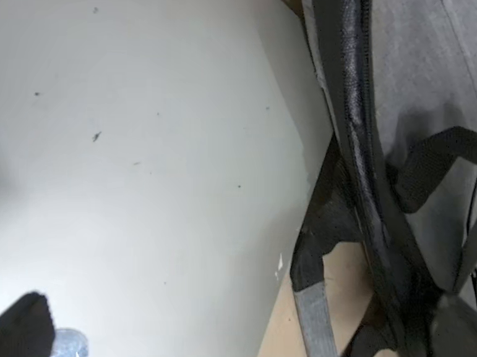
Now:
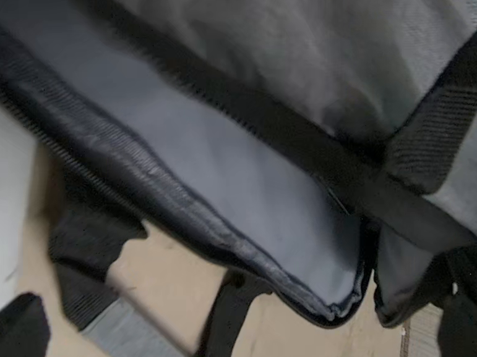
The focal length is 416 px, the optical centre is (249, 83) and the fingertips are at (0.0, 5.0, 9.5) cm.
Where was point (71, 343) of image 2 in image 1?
[289, 299]
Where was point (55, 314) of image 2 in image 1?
[286, 271]
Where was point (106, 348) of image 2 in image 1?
[302, 317]
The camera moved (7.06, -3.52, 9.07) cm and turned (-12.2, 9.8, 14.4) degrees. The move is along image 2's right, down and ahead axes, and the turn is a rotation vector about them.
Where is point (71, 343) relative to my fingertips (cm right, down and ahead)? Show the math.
Match in image 1: (289, 299)
Lens distortion: small
With the camera's turn undone = (289, 299) rotated by (12.2, -9.8, -14.4) degrees = (255, 189)
Shift in x = 255 - 71 = 184 px
Pixels from centre = 255 - 249 = 6 px
Depth = (focal length × move right - pixels from centre × move ahead) / shift = (416 × 7.06 - 6 × 9.07) / 184 = (2936.96 - 54.42) / 184 = 2882.54 / 184 = 15.7 cm
Right of the camera ≈ -6.7 cm
Down from the camera ≈ 9.2 cm
From the fingertips = (right, down, depth) - fingertips = (-6.7, 9.2, 15.7) - (0.0, 5.0, 9.5) = (-6.7, 4.2, 6.2) cm
Between the fingers? no
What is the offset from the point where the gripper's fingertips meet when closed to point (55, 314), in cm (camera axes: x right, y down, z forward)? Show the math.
Match in image 1: (286, 271)
Lens distortion: small
With the camera's turn undone = (286, 271) rotated by (12.2, -9.8, -14.4) degrees = (247, 167)
Shift in x = 247 - 55 = 192 px
Pixels from centre = 247 - 249 = -2 px
Depth = (focal length × move right - pixels from centre × move ahead) / shift = (416 × 7.06 - (-2) × 9.07) / 192 = (2936.96 - (-18.14)) / 192 = 2955.1 / 192 = 15.4 cm
Right of the camera ≈ -7.2 cm
Down from the camera ≈ 8.0 cm
From the fingertips = (right, down, depth) - fingertips = (-7.2, 8.0, 15.4) - (0.0, 5.0, 9.5) = (-7.2, 3.0, 5.9) cm
Between the fingers? no
